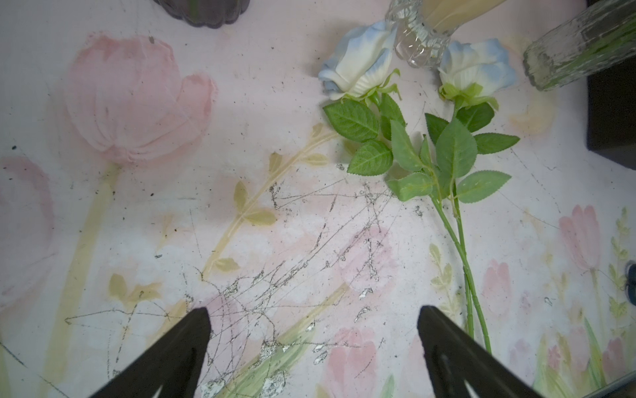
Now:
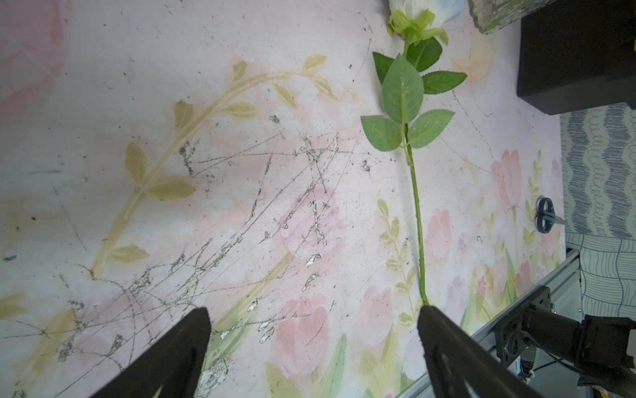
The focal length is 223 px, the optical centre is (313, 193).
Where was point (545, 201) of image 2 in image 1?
[634, 268]
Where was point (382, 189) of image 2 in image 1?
[434, 234]
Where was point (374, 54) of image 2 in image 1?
[426, 114]
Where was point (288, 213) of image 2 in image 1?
[346, 247]
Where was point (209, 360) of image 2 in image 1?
[272, 369]
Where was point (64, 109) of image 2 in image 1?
[204, 157]
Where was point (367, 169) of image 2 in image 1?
[419, 214]
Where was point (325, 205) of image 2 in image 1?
[379, 243]
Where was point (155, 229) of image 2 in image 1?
[246, 247]
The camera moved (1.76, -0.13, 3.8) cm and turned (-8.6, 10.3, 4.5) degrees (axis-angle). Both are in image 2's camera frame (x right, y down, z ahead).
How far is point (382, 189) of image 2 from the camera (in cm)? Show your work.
Match in image 1: (434, 234)
Lens distortion: small
With the camera's turn undone = (434, 234) rotated by (8.6, -10.3, -4.5) degrees = (386, 191)
Shift in x = 386 - 382 = 4 px, too small to triangulate
Depth: about 26.2 cm
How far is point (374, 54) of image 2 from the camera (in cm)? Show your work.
Match in image 1: (426, 114)
Lens distortion: small, but non-square pixels can throw off triangulation
Depth: about 25.2 cm
